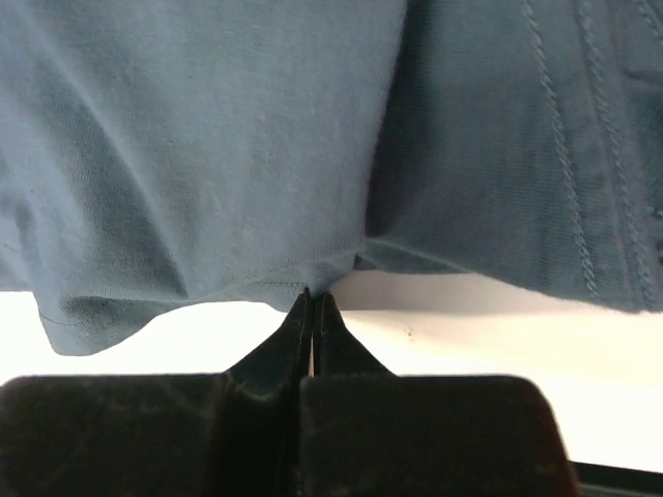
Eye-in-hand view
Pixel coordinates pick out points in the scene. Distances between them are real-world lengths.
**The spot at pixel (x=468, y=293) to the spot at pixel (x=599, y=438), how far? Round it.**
~0.09m

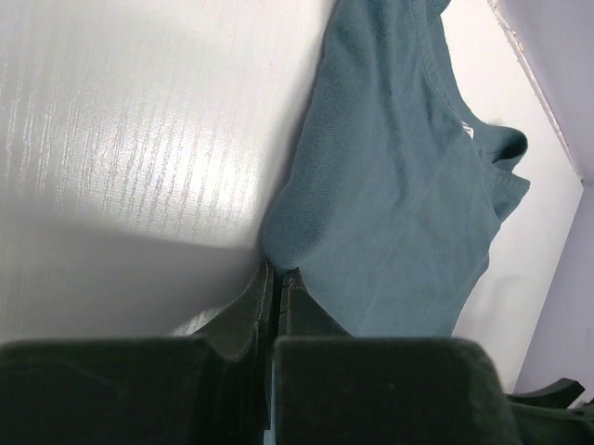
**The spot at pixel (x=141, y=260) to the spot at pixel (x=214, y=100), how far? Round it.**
~0.06m

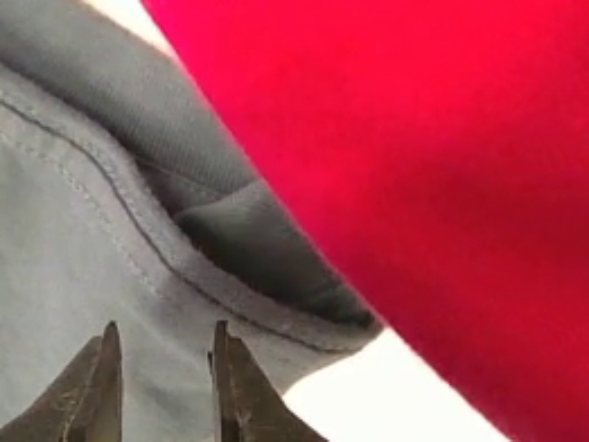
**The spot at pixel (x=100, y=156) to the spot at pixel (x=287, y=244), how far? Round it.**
~0.04m

